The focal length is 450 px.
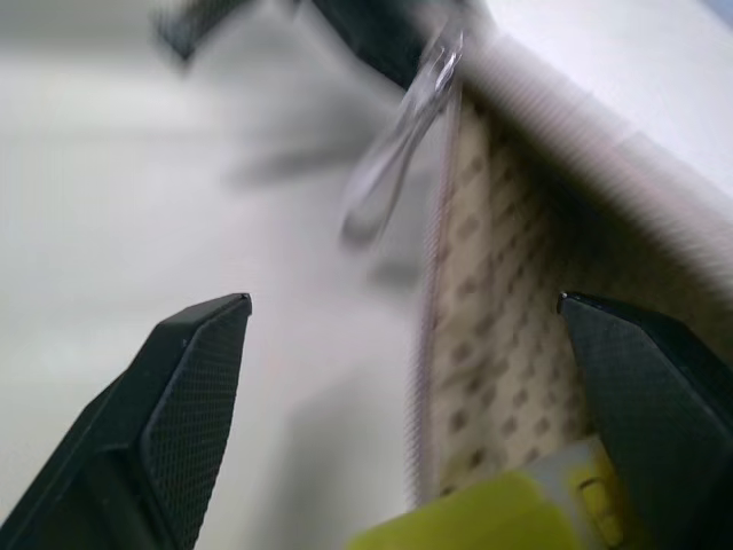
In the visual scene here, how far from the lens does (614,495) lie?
0.250 feet

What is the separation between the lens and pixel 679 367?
0.064m

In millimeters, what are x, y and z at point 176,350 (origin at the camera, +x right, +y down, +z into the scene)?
(-28, 12, 69)

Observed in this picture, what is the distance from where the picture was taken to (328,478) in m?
0.124

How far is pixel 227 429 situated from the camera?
0.082m

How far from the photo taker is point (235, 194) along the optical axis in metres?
0.167

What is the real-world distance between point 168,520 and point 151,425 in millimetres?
16

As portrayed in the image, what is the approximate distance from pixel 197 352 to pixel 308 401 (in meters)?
0.067

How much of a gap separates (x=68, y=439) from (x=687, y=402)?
8.4cm

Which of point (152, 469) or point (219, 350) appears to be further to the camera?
point (219, 350)

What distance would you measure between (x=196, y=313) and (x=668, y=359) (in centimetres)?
7.8

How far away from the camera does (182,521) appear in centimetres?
6.6

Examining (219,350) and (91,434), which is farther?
(219,350)

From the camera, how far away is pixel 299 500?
12.0cm

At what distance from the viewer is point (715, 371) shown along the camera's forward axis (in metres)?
0.063

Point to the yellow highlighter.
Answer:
(504, 517)

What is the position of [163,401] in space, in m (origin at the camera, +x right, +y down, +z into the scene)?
(-0.026, 0.017, 0.060)
